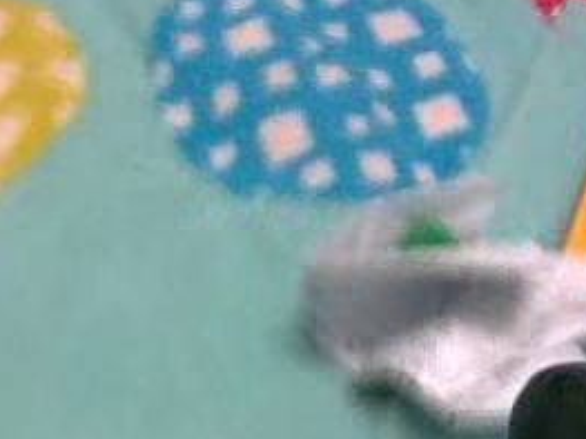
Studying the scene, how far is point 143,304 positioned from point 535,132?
0.542ft

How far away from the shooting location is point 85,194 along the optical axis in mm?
309

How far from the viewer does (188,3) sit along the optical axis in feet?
1.253

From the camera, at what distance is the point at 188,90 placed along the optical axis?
0.349 meters

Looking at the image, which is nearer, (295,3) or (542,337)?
(542,337)

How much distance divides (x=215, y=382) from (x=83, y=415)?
41 millimetres

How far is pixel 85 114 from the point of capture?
0.333 m

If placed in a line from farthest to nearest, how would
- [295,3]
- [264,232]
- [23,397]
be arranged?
[295,3], [264,232], [23,397]

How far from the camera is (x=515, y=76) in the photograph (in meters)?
0.381

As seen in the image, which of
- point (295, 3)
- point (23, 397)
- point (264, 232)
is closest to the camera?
point (23, 397)

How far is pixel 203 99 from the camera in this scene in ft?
1.135

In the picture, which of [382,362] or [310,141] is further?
[310,141]

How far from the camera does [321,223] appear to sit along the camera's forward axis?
313 mm

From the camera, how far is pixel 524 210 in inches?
12.92

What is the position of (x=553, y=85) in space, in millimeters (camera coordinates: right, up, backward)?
(99, 50, -377)

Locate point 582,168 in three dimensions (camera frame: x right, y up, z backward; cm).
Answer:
(10.2, 1.7, -34.6)

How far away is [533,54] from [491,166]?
73 millimetres

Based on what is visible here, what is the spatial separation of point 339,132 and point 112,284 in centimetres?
10.6

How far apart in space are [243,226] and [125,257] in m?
0.042

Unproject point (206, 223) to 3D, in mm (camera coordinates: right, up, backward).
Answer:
(-30, -2, -308)

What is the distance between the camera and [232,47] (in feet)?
1.200

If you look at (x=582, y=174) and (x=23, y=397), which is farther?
(x=582, y=174)

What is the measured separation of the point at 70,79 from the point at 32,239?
78 millimetres
